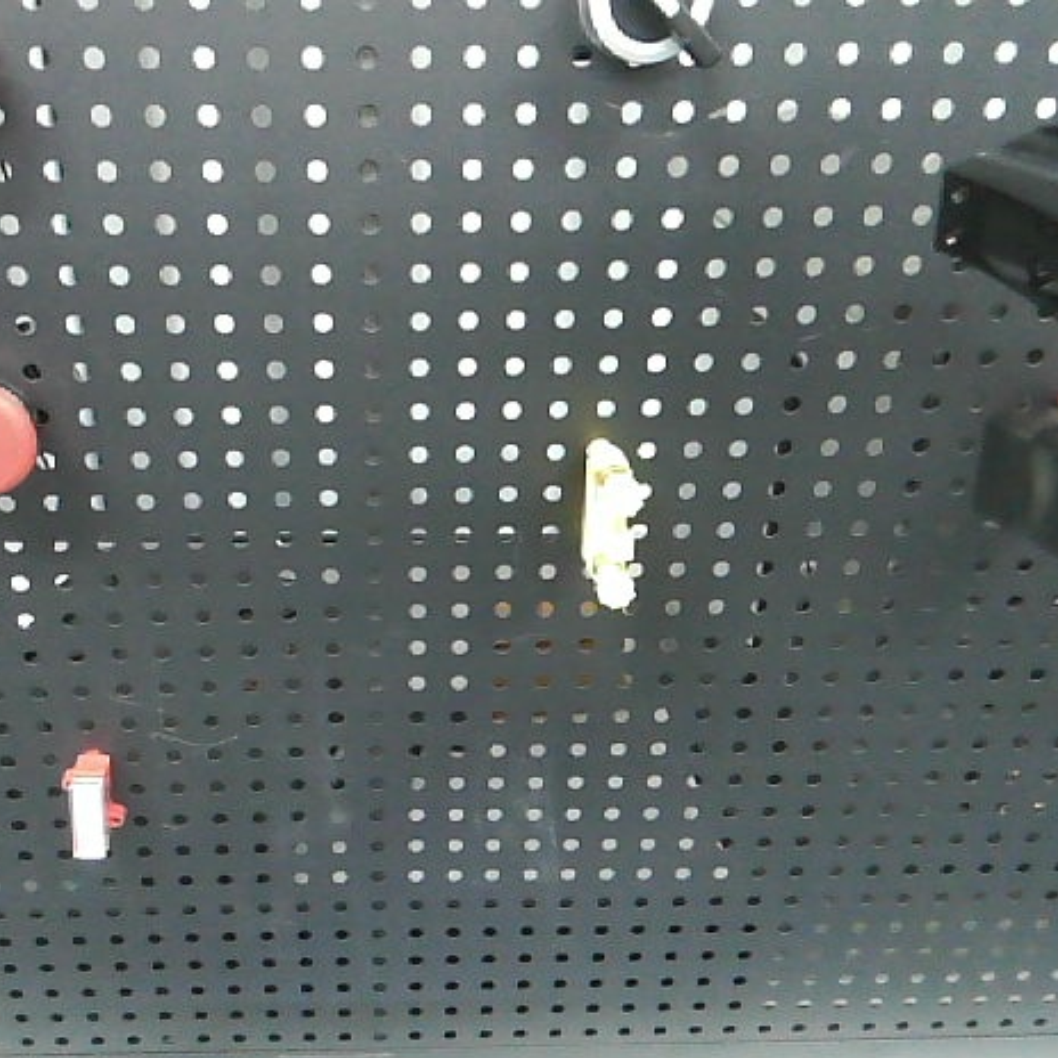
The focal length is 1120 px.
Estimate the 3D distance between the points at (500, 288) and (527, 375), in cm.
3.1
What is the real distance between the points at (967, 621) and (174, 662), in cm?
29.9
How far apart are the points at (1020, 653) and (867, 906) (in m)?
0.130
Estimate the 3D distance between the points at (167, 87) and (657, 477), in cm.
20.3
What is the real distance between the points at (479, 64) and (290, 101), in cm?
5.7
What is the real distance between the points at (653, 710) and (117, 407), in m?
0.228
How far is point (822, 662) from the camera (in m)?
0.430
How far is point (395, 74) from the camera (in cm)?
33.2
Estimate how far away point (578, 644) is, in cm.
42.0
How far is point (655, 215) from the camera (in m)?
0.352
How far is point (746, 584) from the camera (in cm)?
41.2
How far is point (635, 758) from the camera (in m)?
0.442
